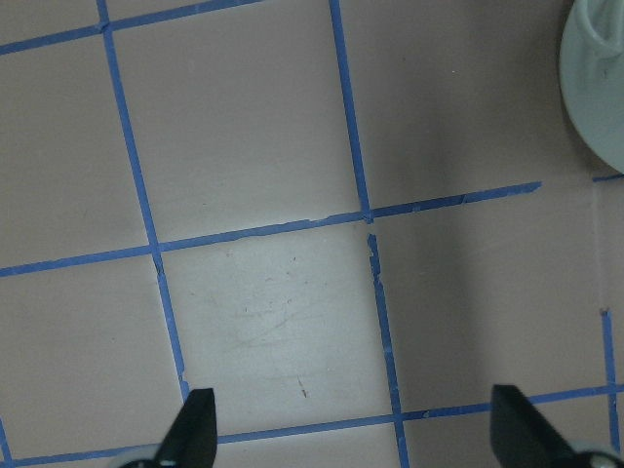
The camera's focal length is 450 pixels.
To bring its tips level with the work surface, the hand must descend 33.9 cm.
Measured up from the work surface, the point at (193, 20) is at 0.0 cm.
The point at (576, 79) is 1.9 cm above the work surface.
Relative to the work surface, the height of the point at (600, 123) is 2.3 cm.
